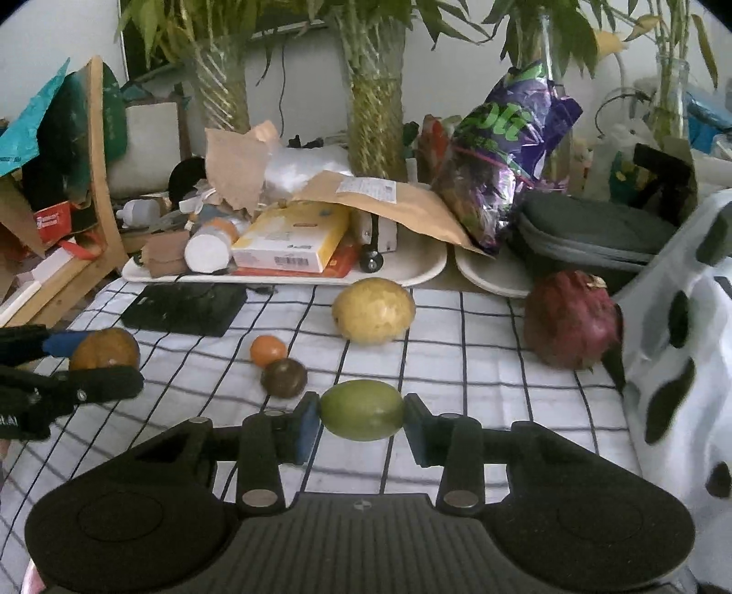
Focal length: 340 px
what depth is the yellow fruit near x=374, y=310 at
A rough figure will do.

10 in

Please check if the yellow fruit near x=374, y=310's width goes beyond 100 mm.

no

